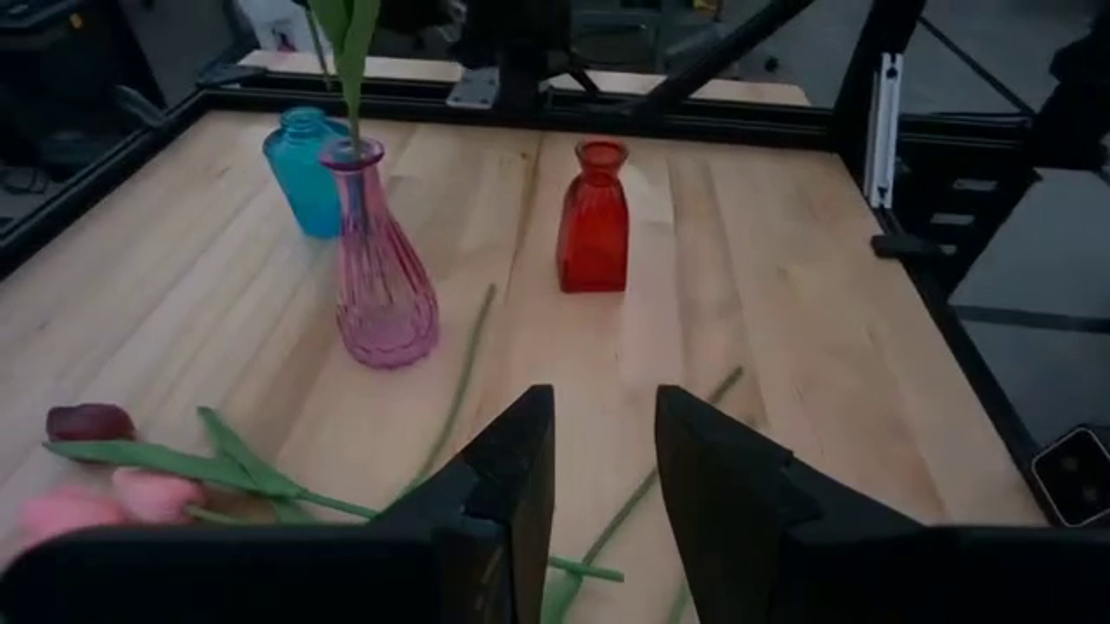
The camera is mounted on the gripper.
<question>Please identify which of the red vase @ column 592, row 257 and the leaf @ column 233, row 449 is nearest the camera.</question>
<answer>The leaf sits closer.</answer>
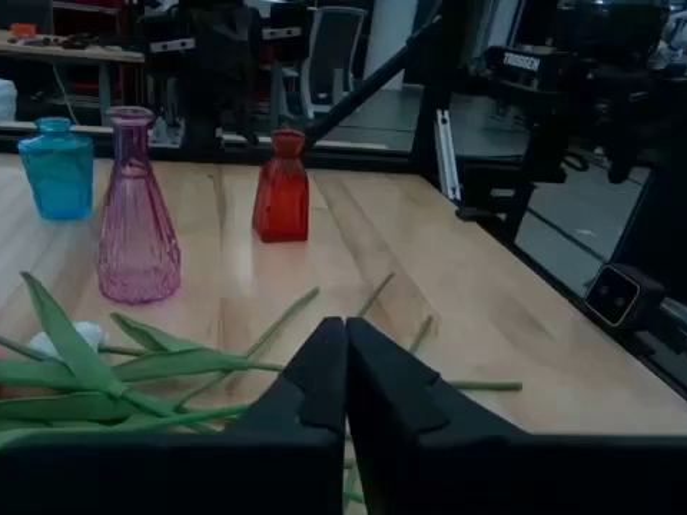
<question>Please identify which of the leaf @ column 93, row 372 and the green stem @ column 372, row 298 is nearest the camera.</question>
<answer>The leaf sits closer.</answer>
